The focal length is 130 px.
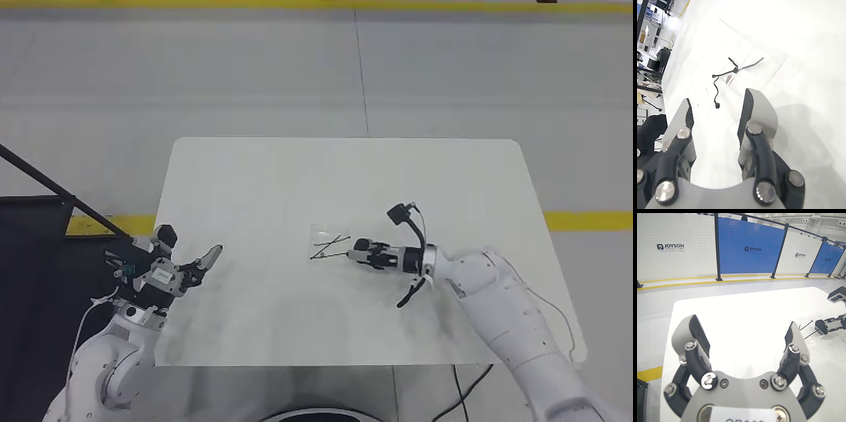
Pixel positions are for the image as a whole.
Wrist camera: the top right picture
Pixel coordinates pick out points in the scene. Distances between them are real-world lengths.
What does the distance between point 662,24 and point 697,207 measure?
5202mm

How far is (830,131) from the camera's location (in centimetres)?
11.1

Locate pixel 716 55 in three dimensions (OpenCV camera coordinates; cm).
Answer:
(-4.8, -8.6, 24.3)

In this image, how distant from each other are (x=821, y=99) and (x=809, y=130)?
0.091 ft

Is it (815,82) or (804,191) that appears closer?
(804,191)

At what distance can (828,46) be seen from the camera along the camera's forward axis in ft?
0.391

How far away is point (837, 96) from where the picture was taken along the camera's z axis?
0.111 metres

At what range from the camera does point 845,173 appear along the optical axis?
101mm

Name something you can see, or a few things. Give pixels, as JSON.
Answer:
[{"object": "zip ties", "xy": [748, 65]}]

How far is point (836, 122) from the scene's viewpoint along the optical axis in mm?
109

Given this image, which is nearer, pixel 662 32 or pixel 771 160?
pixel 771 160

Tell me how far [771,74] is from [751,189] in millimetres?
117

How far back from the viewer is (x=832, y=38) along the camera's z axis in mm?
117

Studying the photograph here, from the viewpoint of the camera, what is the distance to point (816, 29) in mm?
128

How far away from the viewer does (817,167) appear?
11.3cm

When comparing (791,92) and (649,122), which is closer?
(791,92)

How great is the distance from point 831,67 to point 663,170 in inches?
5.41

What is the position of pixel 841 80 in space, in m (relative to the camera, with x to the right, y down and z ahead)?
(0.076, -0.017, 0.110)
